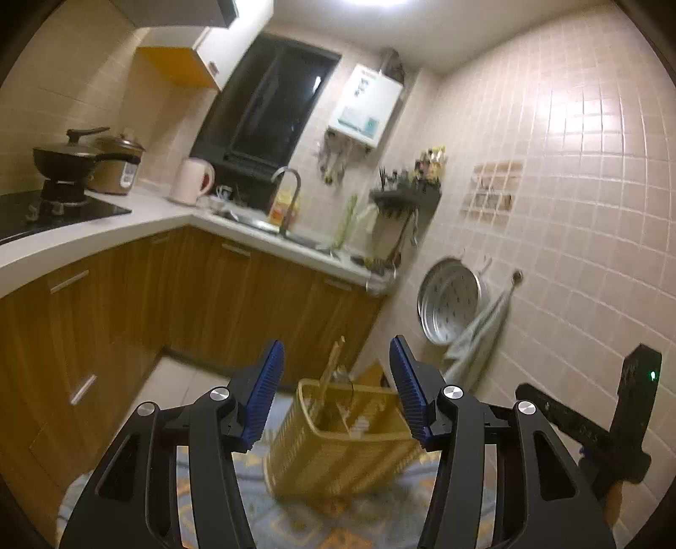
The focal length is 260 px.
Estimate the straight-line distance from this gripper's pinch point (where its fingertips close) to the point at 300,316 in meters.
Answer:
1.153

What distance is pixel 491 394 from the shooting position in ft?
1.797

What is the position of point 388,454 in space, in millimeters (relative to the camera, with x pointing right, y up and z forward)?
(53, -185, 226)

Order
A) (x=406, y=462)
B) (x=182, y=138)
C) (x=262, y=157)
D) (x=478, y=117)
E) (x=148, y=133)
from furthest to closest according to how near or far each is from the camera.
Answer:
(x=262, y=157), (x=182, y=138), (x=148, y=133), (x=478, y=117), (x=406, y=462)

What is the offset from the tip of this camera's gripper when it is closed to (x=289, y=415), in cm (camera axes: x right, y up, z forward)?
(-4.8, -10.0, 9.9)

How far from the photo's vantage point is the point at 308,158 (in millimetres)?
1575

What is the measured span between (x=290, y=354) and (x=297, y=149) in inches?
49.99

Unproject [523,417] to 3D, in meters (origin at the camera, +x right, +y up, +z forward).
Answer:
(0.062, -0.046, 0.061)

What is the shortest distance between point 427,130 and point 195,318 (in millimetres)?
1751

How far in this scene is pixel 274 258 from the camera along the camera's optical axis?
1147 millimetres

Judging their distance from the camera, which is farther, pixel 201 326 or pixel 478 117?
pixel 201 326

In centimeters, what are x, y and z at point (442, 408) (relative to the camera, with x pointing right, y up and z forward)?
(3.6, -4.5, 7.7)

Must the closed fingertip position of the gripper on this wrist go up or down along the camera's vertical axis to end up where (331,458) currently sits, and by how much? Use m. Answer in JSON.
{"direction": "down", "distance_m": 0.134}

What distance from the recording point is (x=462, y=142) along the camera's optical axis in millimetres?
1011

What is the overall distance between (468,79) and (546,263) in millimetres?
1270

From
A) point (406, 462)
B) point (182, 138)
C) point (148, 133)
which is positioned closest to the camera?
point (406, 462)

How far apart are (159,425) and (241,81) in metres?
2.054

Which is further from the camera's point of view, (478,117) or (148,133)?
(148,133)

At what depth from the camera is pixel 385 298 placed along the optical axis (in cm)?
131.0

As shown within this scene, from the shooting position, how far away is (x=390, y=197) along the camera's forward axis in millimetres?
1211

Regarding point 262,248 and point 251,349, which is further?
point 251,349

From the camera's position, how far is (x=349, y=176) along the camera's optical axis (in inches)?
64.72

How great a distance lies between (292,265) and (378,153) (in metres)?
1.012

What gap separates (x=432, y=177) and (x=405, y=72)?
1.089 m

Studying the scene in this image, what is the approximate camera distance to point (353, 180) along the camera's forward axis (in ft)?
5.431

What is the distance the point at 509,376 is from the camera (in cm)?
51.6

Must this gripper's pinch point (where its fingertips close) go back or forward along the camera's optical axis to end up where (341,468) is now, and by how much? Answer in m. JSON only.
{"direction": "forward", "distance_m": 0.083}
